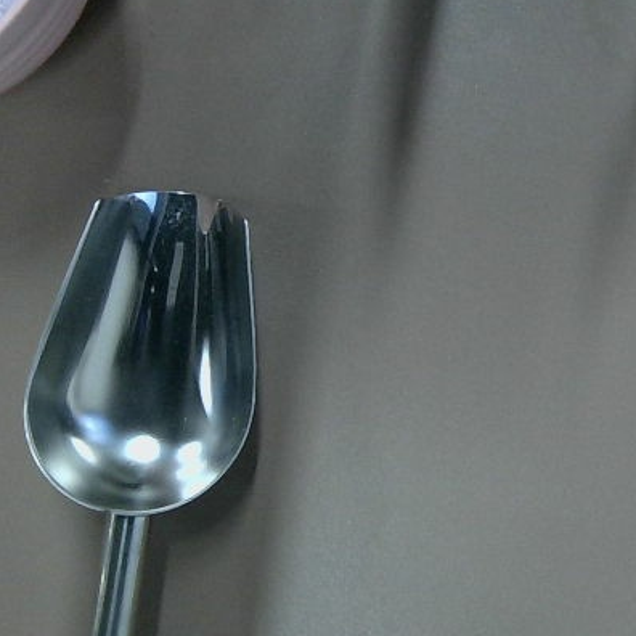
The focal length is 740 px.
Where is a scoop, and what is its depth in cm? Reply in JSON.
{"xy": [145, 349], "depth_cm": 33.6}
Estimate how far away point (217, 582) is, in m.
0.363
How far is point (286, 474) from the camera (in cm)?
36.3
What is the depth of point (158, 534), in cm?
36.2
